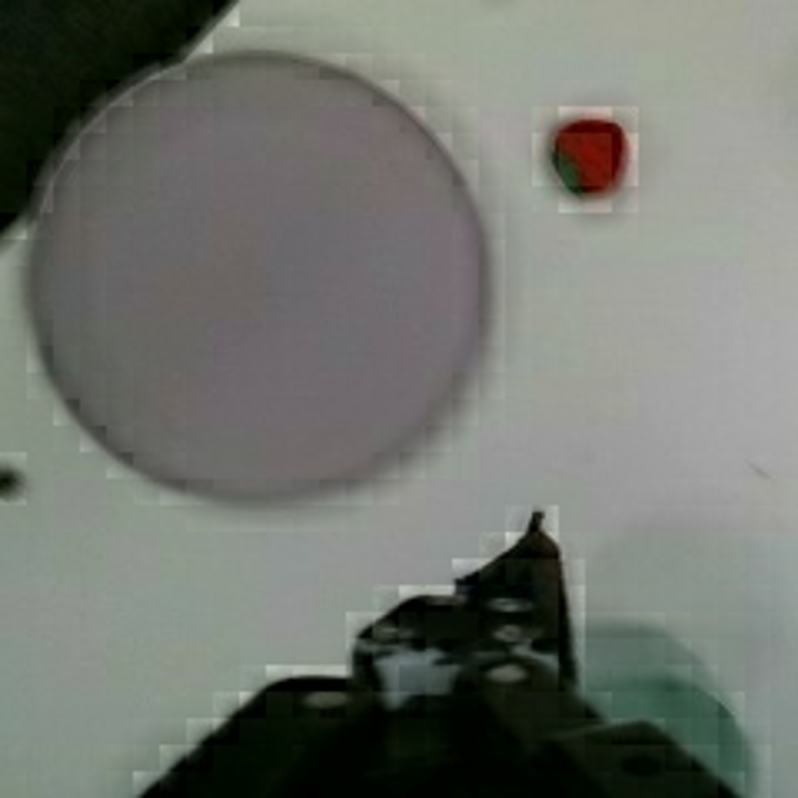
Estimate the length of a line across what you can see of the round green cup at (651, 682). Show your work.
Real size ≈ 10.1 cm
Edge pixels: (586, 642), (747, 742)
Size in pixels = √((747 - 586)² + (742 - 642)²) = 190 px
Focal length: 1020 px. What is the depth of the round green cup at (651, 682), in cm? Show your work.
Distance from the camera = focal length · real size / size in pixels = 1020 · 10.1 / 190 = 54.2 cm
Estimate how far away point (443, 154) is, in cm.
55.0
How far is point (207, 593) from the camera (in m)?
0.54
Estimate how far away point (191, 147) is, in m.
0.53
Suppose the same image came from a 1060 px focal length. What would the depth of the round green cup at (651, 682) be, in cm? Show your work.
Distance from the camera = focal length · real size / size in pixels = 1060 · 10.1 / 190 = 56.3 cm
